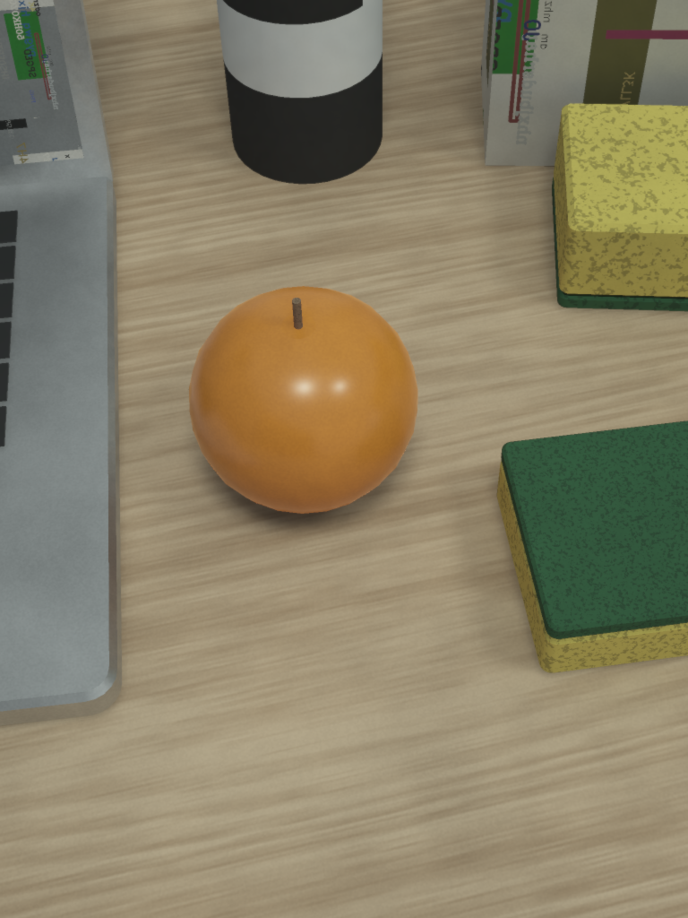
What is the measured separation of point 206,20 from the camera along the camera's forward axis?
1.891 feet

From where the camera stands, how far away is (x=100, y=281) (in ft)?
1.51

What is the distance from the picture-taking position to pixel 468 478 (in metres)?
0.42

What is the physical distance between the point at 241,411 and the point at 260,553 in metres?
0.05

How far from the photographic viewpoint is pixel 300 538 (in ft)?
1.33

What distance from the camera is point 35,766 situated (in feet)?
1.18

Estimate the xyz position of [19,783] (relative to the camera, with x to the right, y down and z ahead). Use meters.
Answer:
(-0.088, 0.088, 0.357)

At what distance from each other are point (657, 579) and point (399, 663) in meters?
0.08

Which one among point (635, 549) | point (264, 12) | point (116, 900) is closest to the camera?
point (116, 900)

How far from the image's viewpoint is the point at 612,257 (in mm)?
442

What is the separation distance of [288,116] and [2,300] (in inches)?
4.88

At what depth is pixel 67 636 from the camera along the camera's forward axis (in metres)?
0.37

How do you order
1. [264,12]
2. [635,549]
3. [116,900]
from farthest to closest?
[264,12] > [635,549] > [116,900]

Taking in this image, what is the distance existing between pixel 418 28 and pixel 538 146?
103 mm

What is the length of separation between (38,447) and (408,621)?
0.425ft

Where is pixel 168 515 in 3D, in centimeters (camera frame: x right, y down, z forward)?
(-5.5, 1.8, 41.2)

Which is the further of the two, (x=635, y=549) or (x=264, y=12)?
(x=264, y=12)

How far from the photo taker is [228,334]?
14.90 inches

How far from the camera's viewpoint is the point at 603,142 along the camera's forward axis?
1.504ft

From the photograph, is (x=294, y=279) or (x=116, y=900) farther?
(x=294, y=279)

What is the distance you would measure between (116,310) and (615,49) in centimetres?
20.0

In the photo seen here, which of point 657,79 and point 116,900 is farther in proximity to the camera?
point 657,79

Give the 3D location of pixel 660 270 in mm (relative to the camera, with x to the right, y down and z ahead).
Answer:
(107, -64, 445)
